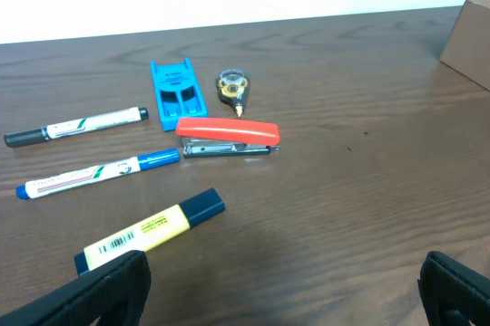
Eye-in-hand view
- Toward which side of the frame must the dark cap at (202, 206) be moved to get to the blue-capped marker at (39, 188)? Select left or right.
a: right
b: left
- b
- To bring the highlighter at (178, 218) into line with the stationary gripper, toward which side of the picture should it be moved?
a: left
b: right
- b
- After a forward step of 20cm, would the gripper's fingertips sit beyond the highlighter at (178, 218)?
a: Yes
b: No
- a
